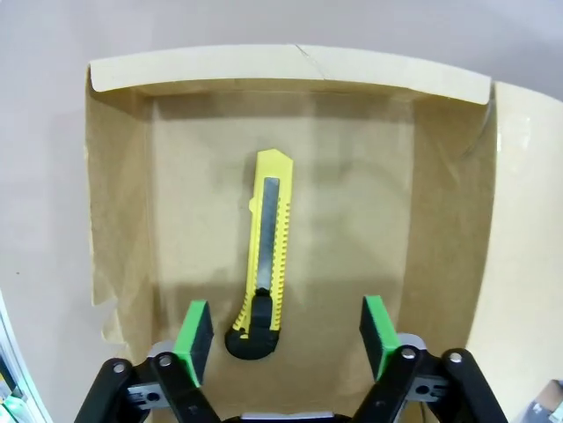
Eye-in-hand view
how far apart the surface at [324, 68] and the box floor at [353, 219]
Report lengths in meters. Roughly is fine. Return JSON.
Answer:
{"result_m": 0.12}
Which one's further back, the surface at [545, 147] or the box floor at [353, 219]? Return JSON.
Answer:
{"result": "box floor at [353, 219]"}
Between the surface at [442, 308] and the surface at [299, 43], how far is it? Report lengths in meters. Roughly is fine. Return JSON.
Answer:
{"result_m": 0.19}
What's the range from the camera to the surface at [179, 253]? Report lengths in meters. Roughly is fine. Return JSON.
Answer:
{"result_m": 0.20}
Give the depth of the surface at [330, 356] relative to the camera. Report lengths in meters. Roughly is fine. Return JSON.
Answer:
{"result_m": 0.23}
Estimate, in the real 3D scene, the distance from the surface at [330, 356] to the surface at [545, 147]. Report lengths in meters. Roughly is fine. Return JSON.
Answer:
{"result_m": 0.21}
